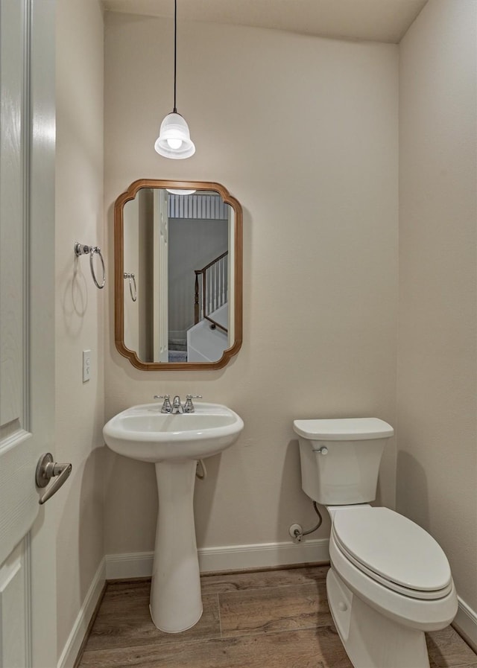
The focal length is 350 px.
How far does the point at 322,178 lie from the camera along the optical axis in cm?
184

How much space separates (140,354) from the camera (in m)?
1.74

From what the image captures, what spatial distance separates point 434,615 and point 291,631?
0.66m

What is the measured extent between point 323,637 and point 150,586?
79 centimetres

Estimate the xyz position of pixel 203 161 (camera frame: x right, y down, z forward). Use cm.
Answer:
(-17, -85, 175)

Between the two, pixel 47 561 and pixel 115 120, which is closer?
pixel 47 561

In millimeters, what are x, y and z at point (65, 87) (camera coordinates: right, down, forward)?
(-593, -845, 1215)

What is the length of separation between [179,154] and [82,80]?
1.45 feet

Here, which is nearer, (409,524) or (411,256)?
(409,524)

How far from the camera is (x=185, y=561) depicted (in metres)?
1.48

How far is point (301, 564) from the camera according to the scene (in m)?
1.83

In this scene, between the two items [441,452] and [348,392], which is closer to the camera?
[441,452]

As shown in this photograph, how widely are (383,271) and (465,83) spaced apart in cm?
84

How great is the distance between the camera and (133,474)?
1754 millimetres

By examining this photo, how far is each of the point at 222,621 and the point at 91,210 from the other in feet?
5.99

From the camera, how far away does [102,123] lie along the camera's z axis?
5.49 feet

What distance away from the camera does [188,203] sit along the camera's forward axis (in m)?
1.74

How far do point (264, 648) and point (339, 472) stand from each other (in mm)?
730

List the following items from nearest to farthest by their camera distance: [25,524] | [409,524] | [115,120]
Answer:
[25,524] → [409,524] → [115,120]

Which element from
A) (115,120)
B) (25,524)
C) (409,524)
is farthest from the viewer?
(115,120)

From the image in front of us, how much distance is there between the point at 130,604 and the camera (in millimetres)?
1580

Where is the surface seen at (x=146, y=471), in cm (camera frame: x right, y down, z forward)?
(-46, 68, 176)

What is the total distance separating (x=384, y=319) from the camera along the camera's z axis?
1905mm
